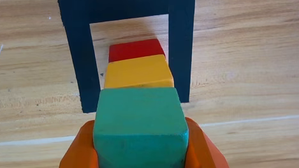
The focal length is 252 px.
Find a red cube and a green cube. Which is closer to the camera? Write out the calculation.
Red cube: pixel (136, 50), depth ~ 18.5 cm
Green cube: pixel (139, 133), depth ~ 10.7 cm
Comparison: 10.7 < 18.5
Closer: green cube
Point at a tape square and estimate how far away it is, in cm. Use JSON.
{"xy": [78, 54], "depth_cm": 21.1}
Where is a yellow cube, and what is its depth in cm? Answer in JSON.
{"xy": [139, 73], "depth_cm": 15.1}
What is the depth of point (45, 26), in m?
0.197
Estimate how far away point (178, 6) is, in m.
0.191
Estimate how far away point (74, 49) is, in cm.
20.8
